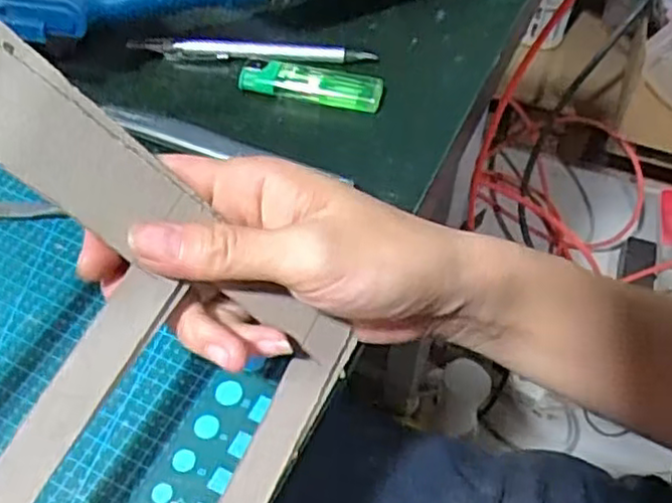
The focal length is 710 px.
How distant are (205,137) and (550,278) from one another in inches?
7.17

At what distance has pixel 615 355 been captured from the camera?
30.4 cm

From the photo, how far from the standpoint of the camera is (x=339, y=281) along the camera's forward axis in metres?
0.239

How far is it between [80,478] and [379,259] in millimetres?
136

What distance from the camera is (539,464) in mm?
438

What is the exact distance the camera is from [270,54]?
0.406 meters

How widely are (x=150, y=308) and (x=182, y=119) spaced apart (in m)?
0.162

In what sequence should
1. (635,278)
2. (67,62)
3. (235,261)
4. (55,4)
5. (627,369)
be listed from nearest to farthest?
(235,261)
(627,369)
(55,4)
(67,62)
(635,278)

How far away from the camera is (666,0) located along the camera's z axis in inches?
40.95

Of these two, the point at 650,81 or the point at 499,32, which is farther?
the point at 650,81

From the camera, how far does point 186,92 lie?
392 mm

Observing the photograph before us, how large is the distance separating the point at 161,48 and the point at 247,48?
50mm

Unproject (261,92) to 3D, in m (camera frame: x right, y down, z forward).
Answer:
(-0.041, -0.088, 0.392)

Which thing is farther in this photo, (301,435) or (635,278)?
(635,278)

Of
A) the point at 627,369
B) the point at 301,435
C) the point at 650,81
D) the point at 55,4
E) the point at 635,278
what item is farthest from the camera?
the point at 635,278

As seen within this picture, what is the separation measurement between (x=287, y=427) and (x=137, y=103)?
0.207 metres

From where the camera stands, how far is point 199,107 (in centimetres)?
38.5

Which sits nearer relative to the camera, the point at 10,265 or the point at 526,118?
the point at 10,265

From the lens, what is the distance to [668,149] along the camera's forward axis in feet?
3.681

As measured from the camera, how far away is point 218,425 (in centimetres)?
27.3

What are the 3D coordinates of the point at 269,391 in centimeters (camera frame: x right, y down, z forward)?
(-2.7, 5.6, 28.2)

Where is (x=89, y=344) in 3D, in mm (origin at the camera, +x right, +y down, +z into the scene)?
(-79, 30, 228)
